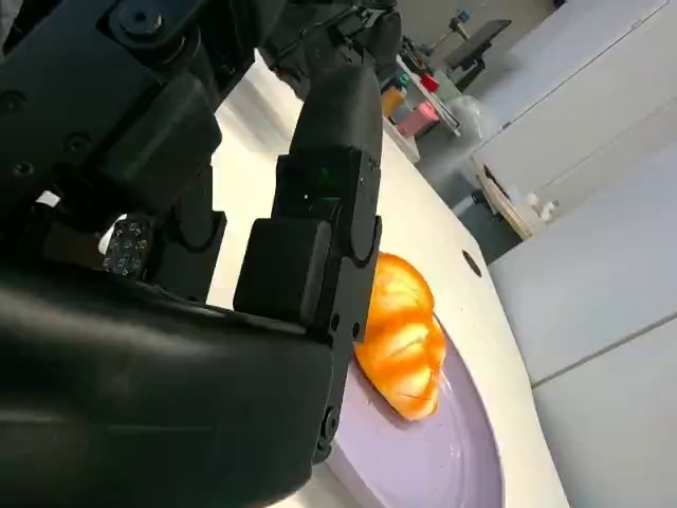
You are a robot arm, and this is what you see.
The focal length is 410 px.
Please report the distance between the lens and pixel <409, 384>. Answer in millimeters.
222 millimeters
